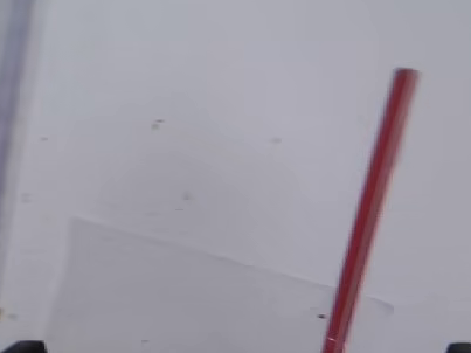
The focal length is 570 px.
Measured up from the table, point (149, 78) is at 0.00 m.
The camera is 0.25 m above the table.
